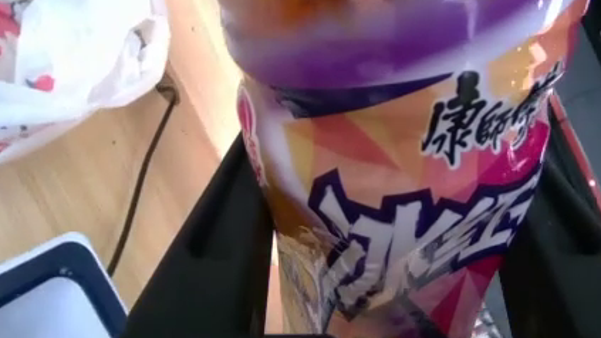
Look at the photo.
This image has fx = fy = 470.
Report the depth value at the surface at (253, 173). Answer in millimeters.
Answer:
The depth is 100 millimeters.
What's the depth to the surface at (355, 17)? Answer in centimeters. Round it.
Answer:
I'd estimate 6 centimeters.
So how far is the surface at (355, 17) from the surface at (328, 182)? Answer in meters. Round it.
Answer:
Somewhere around 0.03 meters.
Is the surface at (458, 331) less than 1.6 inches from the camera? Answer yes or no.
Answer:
No
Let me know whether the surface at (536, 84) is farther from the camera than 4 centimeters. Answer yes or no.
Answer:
Yes
